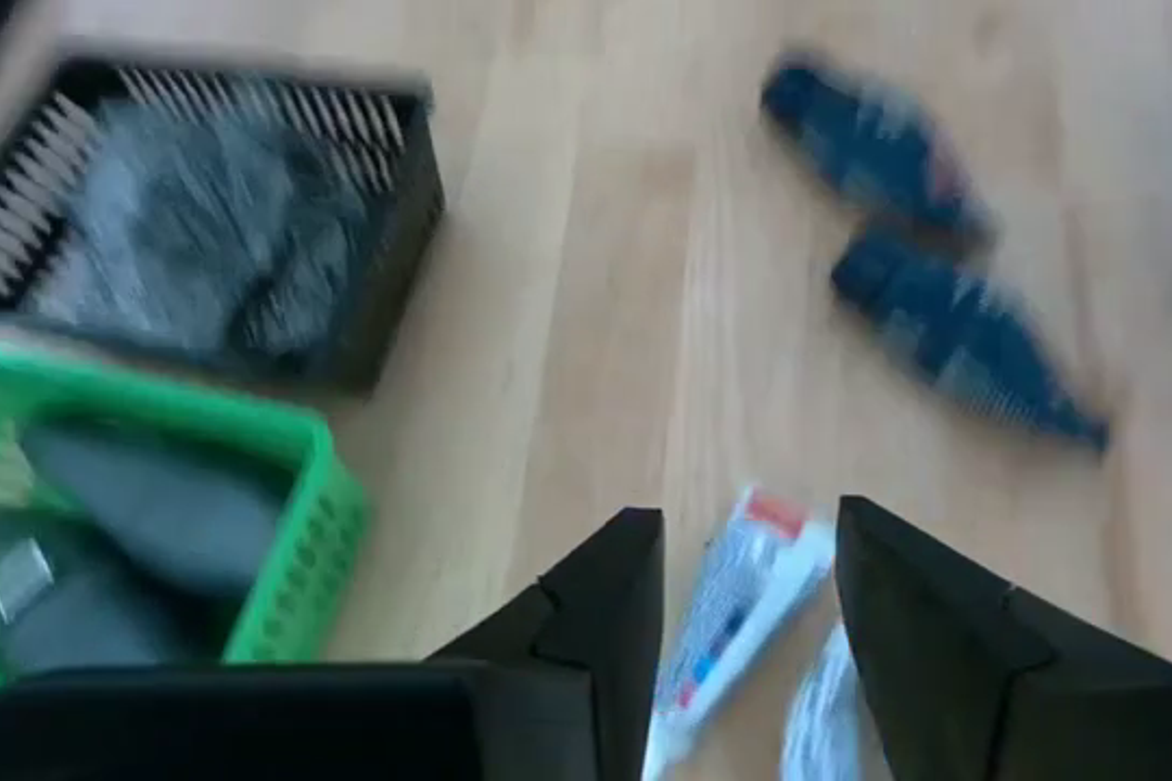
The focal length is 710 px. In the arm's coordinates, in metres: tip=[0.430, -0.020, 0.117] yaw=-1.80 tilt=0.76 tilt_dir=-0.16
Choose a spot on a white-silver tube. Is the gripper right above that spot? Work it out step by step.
White-silver tube: pixel (728, 612)
Spot straight below the gripper: (741, 604)
Offset right in the image ~ -0.005 m
Offset up in the image ~ -0.002 m
Image right, in the arm's axes = (cos(yaw), sin(yaw)) = (cos(-1.80), sin(-1.80)) = (-0.227, -0.974)
Image up, in the arm's axes = (-sin(yaw), cos(yaw)) = (0.974, -0.227)
Move = offset right * image right + offset up * image up = -0.005 * (-0.227, -0.974) + (-0.002) * (0.974, -0.227) = (-0.001, 0.005) m
Goal = tip + move = (0.430, -0.020) + (-0.001, 0.005) = (0.429, -0.015) m
Length of the move = sqrt((-0.001)**2 + 0.005**2) = 0.005 m
Lined up (within 0.02 m)? 0.005 < 0.02, so yes
